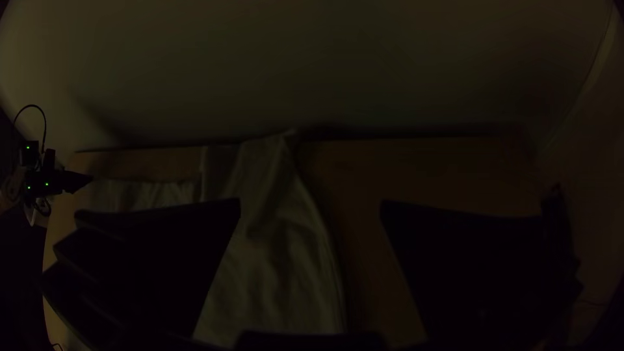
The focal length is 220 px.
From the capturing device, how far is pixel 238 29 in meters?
0.201

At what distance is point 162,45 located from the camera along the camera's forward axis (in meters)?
0.205

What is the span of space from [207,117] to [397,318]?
368mm

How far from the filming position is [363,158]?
0.914 feet

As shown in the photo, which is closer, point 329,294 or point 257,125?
point 329,294

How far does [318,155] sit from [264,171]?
0.074m

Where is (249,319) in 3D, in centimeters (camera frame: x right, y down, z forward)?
(-6.6, 18.6, 18.3)

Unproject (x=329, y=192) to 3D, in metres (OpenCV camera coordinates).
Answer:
(0.022, 0.052, 0.259)

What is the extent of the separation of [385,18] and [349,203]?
0.205 meters

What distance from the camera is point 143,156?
345 mm

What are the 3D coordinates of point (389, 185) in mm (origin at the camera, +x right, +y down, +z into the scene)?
(94, 44, 253)

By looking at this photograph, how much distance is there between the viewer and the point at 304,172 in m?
0.279

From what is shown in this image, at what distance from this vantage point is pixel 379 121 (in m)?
0.323

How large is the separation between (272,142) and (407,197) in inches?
7.65

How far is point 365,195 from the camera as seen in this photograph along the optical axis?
25.1cm

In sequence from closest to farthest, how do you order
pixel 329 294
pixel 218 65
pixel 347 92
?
pixel 329 294 → pixel 218 65 → pixel 347 92

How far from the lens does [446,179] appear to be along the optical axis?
0.799 ft

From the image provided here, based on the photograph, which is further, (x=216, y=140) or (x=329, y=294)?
(x=216, y=140)

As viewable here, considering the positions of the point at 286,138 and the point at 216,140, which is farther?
the point at 216,140

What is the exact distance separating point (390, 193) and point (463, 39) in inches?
8.14

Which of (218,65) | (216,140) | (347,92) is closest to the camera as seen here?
(218,65)

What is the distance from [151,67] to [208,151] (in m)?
0.149

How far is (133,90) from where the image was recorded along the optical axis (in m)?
0.259
